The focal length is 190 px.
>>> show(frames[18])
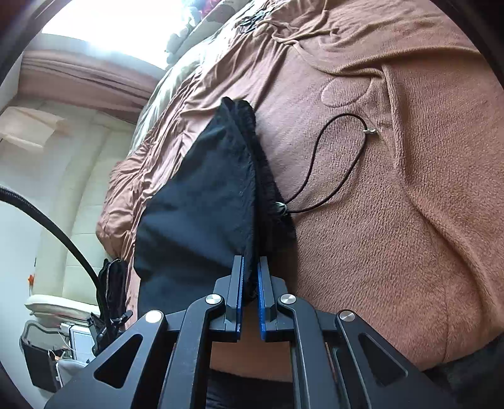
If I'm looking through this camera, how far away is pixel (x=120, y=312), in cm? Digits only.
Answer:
63.6
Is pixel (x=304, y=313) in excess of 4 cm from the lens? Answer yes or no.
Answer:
Yes
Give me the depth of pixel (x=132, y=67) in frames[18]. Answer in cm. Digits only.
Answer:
119.9
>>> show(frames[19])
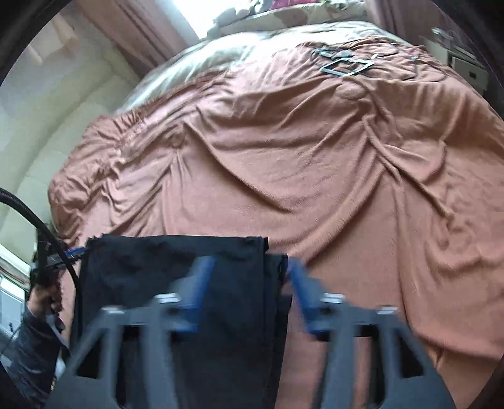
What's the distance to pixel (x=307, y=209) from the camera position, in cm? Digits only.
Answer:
22.7
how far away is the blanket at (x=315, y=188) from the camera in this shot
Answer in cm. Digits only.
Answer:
23.7
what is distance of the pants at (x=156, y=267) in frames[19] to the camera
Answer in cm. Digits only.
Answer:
22.0
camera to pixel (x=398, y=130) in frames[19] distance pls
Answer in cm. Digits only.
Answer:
21.8
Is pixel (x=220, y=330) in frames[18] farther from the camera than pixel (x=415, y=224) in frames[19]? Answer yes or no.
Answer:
No
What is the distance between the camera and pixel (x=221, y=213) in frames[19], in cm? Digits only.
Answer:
27.9
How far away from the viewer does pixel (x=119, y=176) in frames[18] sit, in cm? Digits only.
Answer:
101.2
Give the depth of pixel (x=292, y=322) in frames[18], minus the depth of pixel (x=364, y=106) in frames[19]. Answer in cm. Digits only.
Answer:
-18.2
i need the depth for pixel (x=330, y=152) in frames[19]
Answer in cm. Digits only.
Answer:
25.6
